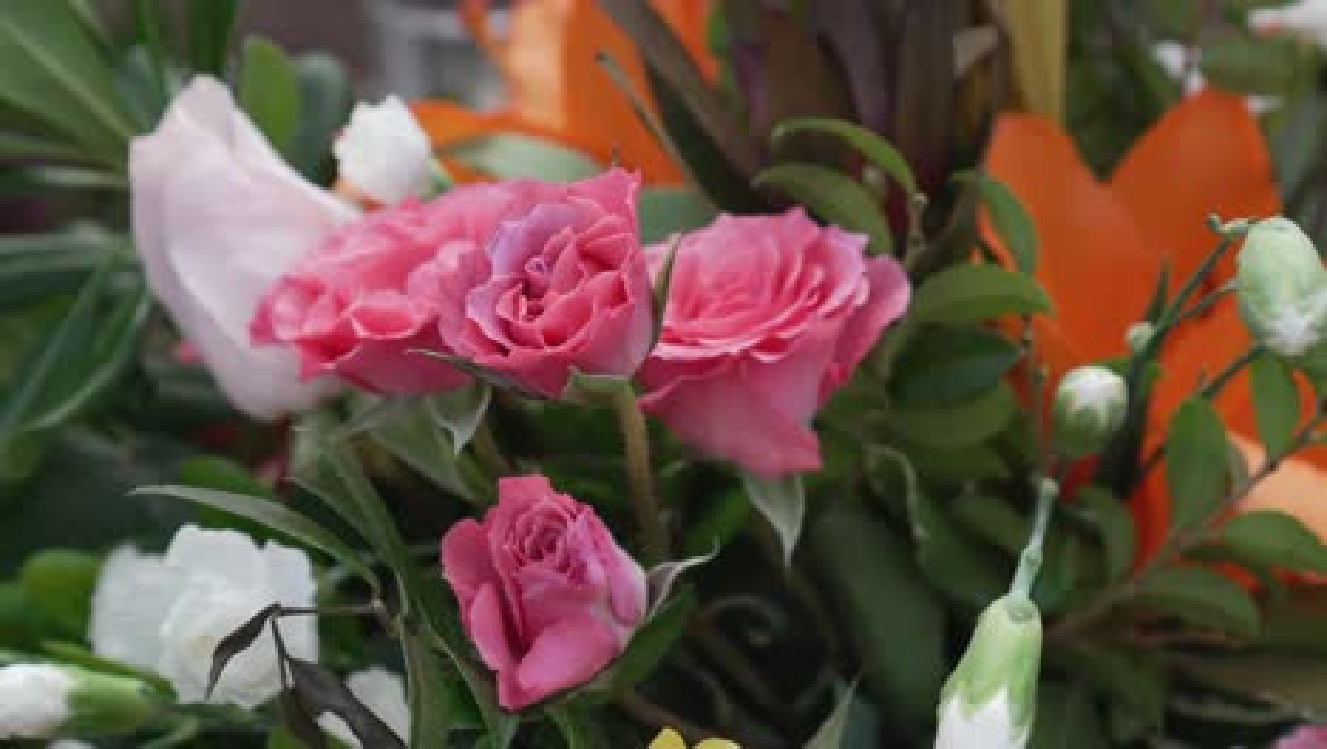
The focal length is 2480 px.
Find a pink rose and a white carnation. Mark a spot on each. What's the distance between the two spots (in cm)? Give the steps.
Pink rose: at (764, 336), depth ≈ 42.4 cm
White carnation: at (202, 611), depth ≈ 44.4 cm
Gap across the image ≈ 11.1 cm
Depth gap = 44.4 − 42.4 = 2.0 cm
Distance = √(gap across the image² + depth gap²) = √(11.1² + 2.0²) = 11.3 cm
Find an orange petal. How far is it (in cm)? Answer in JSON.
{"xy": [1073, 242], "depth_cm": 51.8}
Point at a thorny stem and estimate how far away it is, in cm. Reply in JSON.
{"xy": [642, 475], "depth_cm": 43.8}
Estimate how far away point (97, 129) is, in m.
0.54
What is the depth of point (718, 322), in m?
0.43
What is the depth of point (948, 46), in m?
0.49
